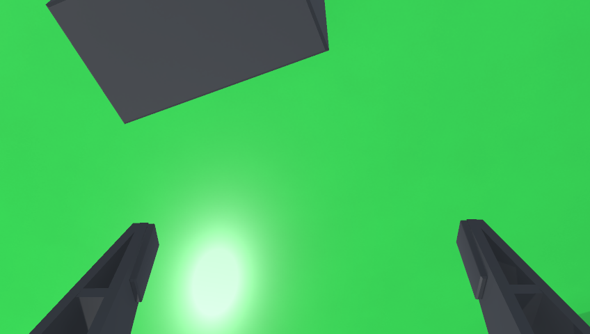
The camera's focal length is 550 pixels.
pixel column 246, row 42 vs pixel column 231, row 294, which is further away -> pixel column 231, row 294
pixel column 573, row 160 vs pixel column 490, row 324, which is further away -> pixel column 573, row 160
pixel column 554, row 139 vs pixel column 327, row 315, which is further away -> pixel column 327, row 315
